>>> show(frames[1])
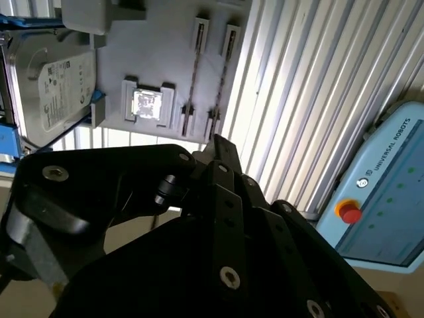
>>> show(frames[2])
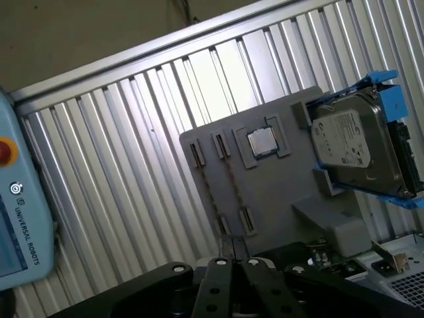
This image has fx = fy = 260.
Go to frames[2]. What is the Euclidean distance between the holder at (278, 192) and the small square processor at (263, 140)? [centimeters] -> 7.6
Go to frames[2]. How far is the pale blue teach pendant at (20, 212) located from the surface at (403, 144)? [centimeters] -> 43.1
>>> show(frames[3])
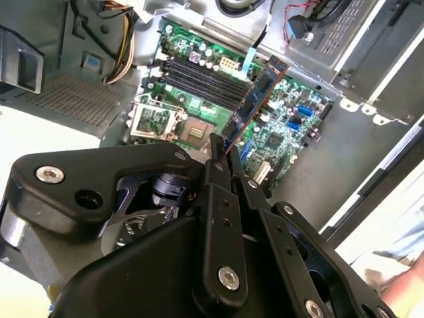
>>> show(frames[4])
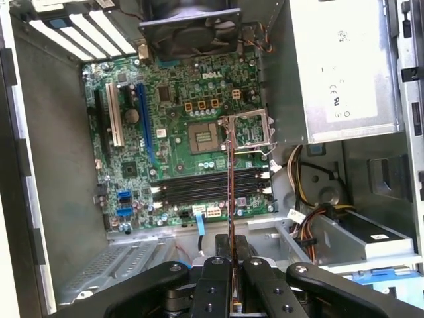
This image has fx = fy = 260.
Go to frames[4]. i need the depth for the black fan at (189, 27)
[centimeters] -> 24.3
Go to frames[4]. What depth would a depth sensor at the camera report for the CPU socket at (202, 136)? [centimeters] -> 36.4
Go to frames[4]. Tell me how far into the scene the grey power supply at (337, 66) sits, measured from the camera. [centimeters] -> 21.8
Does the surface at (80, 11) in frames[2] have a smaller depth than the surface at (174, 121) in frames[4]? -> No.
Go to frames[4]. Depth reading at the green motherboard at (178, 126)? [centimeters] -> 36.5
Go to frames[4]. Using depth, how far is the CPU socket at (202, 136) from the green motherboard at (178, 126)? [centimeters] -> 3.6
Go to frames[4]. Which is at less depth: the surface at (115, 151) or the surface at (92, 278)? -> surface at (92, 278)
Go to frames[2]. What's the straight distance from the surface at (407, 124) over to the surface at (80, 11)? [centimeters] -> 121.3
